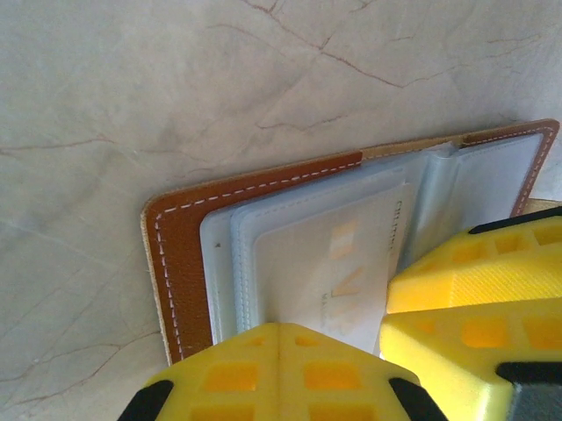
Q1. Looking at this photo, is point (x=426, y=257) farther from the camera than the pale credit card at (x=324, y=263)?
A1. yes

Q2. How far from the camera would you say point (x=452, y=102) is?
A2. The camera is separated from point (x=452, y=102) by 10.7 centimeters.

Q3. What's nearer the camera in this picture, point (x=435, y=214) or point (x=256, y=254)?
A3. Looking at point (x=435, y=214) and point (x=256, y=254), what sits nearer the lens is point (x=256, y=254).

